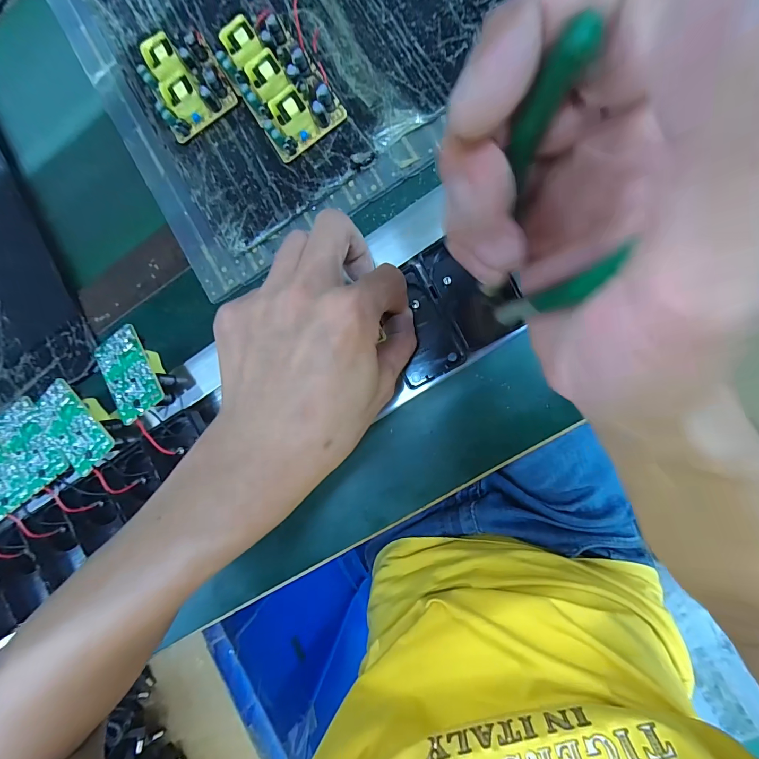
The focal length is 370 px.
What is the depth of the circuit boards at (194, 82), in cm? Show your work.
Endpoints: (155, 33), (209, 126)
Physical size ≈ 9.3 cm
Size in pixels = √((209 − 155)² + (126 − 33)²) = 108 px
Distance from the camera = focal length × physical size / size in pixels = 370 × 9.3 / 108 = 31.9 cm
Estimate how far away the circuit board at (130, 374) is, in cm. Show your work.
Endpoints: (113, 334), (145, 412)
Physical size ≈ 6.0 cm
Size in pixels = √((145 − 113)² + (412 − 334)²) = 84 px
Distance from the camera = focal length × physical size / size in pixels = 370 × 6.0 / 84 = 26.4 cm
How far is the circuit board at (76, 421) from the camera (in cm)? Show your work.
Endpoints: (43, 394), (100, 463)
Physical size ≈ 6.3 cm
Size in pixels = √((100 − 43)² + (463 − 394)²) = 89 px
Distance from the camera = focal length × physical size / size in pixels = 370 × 6.3 / 89 = 26.2 cm
